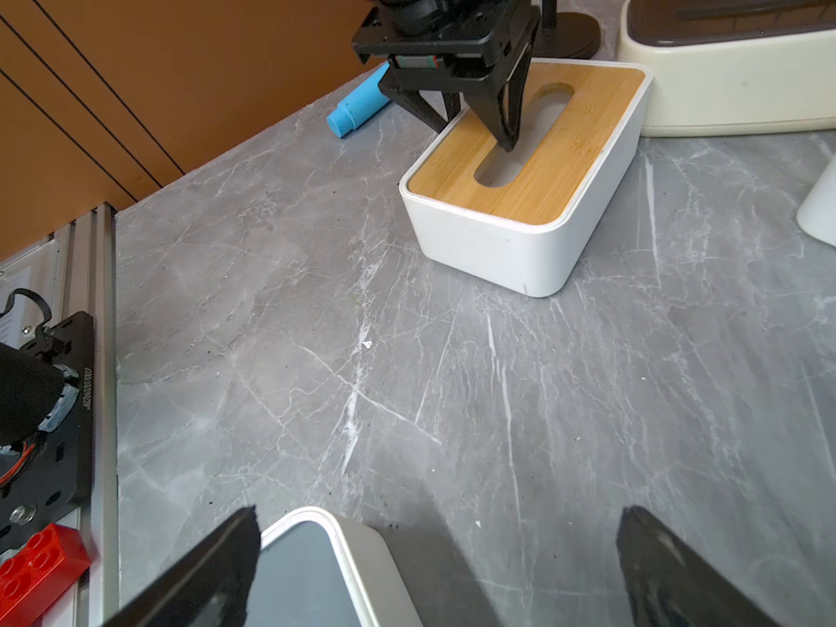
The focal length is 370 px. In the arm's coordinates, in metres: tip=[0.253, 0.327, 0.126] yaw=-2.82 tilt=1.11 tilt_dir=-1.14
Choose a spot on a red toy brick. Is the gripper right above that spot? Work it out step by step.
Red toy brick: pixel (10, 602)
Where the gripper would land: (490, 566)
Gap right in the picture ≈ -0.276 m
Gap up in the picture ≈ -0.016 m
Picture right, in the arm's axes = (cos(yaw), sin(yaw)) = (cos(-2.82), sin(-2.82)) = (-0.949, -0.316)
Picture up, in the arm's axes = (-sin(yaw), cos(yaw)) = (0.316, -0.949)
Move = gap right * picture right + gap up * picture up = -0.276 * (-0.949, -0.316) + (-0.016) * (0.316, -0.949) = (0.257, 0.102) m
Target = tip + move = (0.253, 0.327) + (0.257, 0.102) = (0.510, 0.429) m
Length of the move = sqrt(0.257^2 + 0.102^2) = 0.277 m
Lined up (within 0.02 m)? 0.277 >= 0.02, so no
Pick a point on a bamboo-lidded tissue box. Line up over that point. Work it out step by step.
Bamboo-lidded tissue box: pixel (503, 211)
Where the gripper would land: (490, 566)
Gap right in the picture ≈ 0.028 m
Gap up in the picture ≈ 0.173 m
Picture right, in the arm's axes = (cos(yaw), sin(yaw)) = (cos(-2.82), sin(-2.82)) = (-0.949, -0.316)
Picture up, in the arm's axes = (-sin(yaw), cos(yaw)) = (0.316, -0.949)
Move = gap right * picture right + gap up * picture up = 0.028 * (-0.949, -0.316) + 0.173 * (0.316, -0.949) = (0.028, -0.173) m
Target = tip + move = (0.253, 0.327) + (0.028, -0.173) = (0.281, 0.154) m
Length of the move = sqrt(0.028^2 + (-0.173)^2) = 0.175 m
Lined up already (within 0.02 m)? 0.175 >= 0.02, so no
